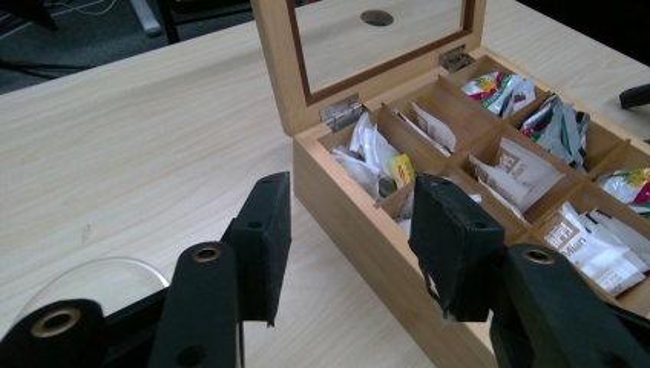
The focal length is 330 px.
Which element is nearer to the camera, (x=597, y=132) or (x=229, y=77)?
(x=597, y=132)

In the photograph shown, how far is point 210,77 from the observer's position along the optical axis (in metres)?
0.396

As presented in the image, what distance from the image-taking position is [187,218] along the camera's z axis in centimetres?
28.3

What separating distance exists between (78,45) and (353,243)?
178.9 centimetres

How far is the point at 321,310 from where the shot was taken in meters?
0.245

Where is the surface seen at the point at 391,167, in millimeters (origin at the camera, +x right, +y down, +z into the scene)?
(48, -12, 241)

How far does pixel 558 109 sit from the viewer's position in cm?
28.1

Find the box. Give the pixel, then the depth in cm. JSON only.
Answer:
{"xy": [367, 230], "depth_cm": 21.8}

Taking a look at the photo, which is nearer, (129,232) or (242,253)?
(242,253)

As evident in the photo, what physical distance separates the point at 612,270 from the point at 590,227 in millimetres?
31

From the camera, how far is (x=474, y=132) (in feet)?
0.954

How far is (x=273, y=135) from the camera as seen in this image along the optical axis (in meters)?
0.346

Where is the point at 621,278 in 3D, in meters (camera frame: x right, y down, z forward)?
(0.200, 0.063, 0.223)

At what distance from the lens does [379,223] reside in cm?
20.6

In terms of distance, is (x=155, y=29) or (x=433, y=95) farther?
(x=155, y=29)

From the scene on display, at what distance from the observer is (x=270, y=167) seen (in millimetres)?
321

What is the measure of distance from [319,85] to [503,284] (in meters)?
0.203

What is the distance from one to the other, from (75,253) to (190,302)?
269 millimetres
